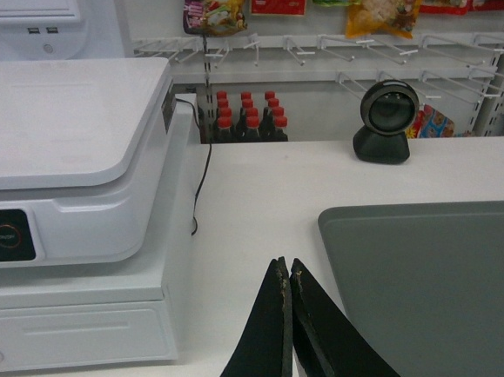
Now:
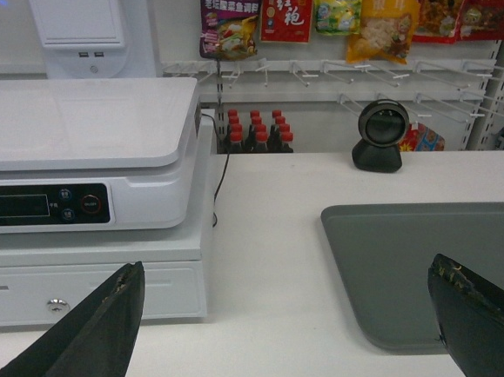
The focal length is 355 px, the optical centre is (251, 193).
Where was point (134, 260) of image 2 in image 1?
[76, 302]
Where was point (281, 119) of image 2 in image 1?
[274, 101]
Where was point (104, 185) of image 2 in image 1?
[22, 211]
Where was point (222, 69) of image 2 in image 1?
[209, 47]
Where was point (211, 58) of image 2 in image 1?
[197, 34]
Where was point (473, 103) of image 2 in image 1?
[483, 81]
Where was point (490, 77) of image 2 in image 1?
[503, 52]
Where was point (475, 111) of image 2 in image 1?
[485, 90]
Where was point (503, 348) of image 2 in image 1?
on the gripper
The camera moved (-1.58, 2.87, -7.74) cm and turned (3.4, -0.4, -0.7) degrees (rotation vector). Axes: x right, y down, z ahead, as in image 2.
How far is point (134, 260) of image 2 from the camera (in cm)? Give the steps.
In image 1: (76, 302)
Lens distortion: small
Corrected for the turn = (76, 302) rotated by (-3.4, 0.4, 0.7) degrees = (74, 323)
Shift in y = 323 - 260 = 63 px
Pixels from centre = 323 - 193 = 130 px
Depth = (focal length * move down - pixels from centre * move ahead) / shift = (355 * 2.87 - 130 * (-7.74)) / 63 = (1018.85 - (-1006.2)) / 63 = 2025.05 / 63 = 32.1 cm
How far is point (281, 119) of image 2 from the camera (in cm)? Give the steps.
In image 1: (274, 101)
Lens distortion: small
Corrected for the turn = (274, 101) rotated by (-3.4, 0.4, 0.7) degrees = (277, 123)
Shift in x = 277 - 281 = -4 px, too small to triangulate
Depth by eye: about 103.9 cm
